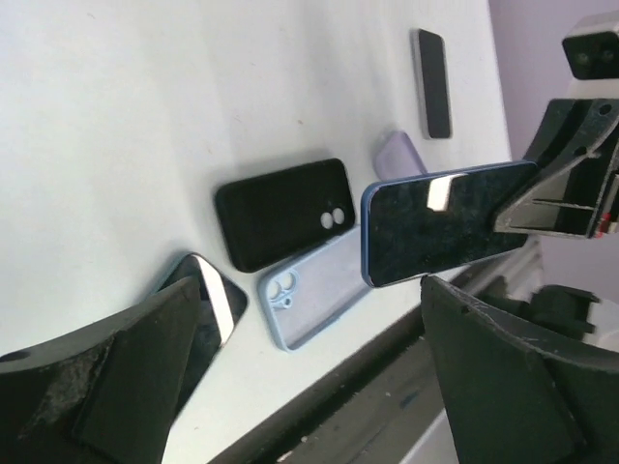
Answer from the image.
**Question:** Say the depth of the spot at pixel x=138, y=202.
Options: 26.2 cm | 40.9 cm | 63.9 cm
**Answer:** 26.2 cm

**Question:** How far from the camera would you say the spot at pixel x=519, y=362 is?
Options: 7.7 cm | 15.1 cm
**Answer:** 7.7 cm

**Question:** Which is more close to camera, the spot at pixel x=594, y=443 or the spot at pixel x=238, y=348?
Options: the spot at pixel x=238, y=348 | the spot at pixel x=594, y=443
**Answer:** the spot at pixel x=594, y=443

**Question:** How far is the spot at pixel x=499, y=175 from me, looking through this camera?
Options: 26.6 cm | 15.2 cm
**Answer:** 26.6 cm

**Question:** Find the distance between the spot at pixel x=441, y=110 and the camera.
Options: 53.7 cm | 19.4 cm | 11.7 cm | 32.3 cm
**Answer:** 53.7 cm

